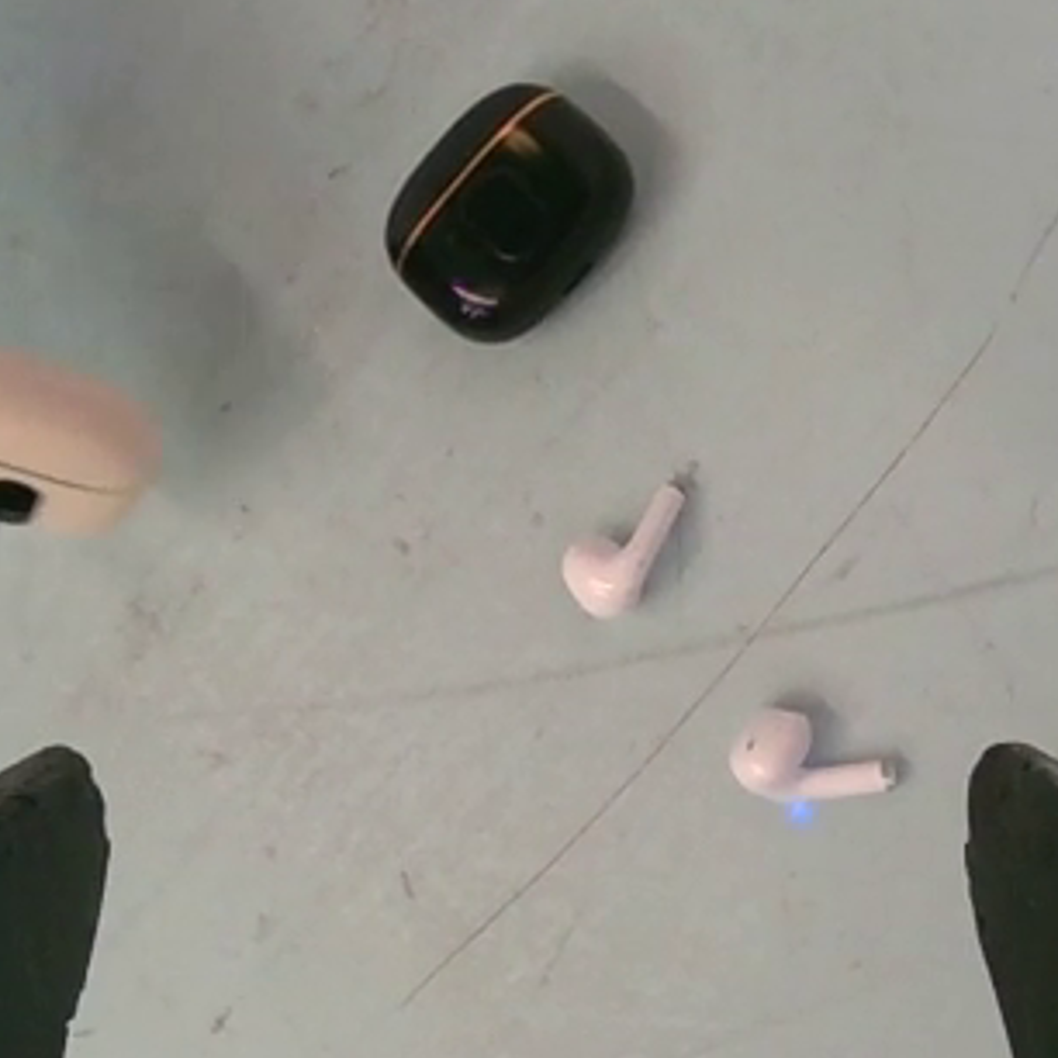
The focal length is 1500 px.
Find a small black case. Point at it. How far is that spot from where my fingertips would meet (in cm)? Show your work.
Where the fingertips would meet: pixel (527, 776), depth ≈ 14.9 cm
Small black case: pixel (516, 198), depth ≈ 31.4 cm
Forward = object depth - fingertip depth = 31.4 - 14.9 = 16.5 cm
Right of the fingertips ≈ -0.3 cm
Down from the fingertips ≈ -10.2 cm
Distance = √(forward² + right² + down²) = √(16.5² + (-0.3)² + (-10.2)²) = 19.4 cm
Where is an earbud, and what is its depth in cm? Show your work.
Position in the image: (610, 568)
Edge pixels: (572, 596), (670, 531)
Apparent size = √((670 - 572)² + (596 - 531)²) = 118 px
Physical size ≈ 2.4 cm
Distance = focal length · physical size / apparent size = 1500 · 2.4 / 118 = 30.5 cm
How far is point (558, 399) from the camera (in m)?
0.331
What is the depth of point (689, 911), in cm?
30.9
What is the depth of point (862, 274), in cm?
30.9
